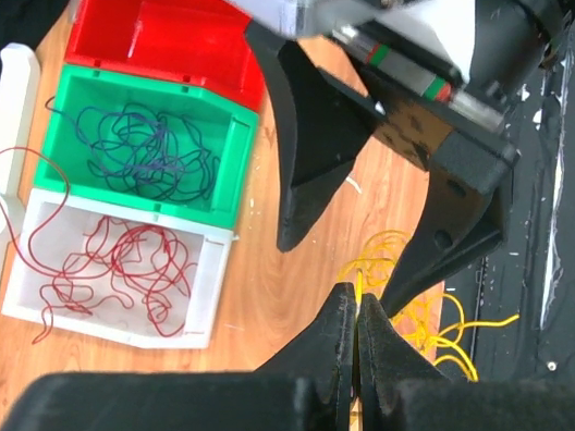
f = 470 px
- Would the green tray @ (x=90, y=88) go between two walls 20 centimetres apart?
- Yes.
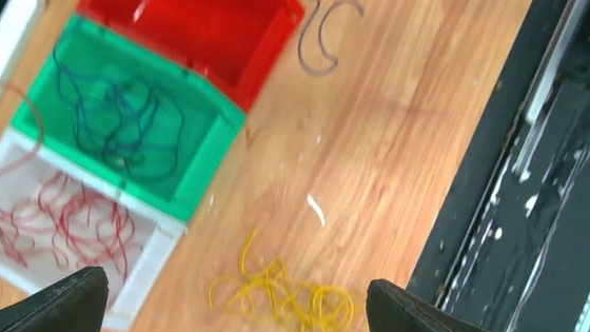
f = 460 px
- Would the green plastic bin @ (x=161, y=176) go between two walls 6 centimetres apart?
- No.
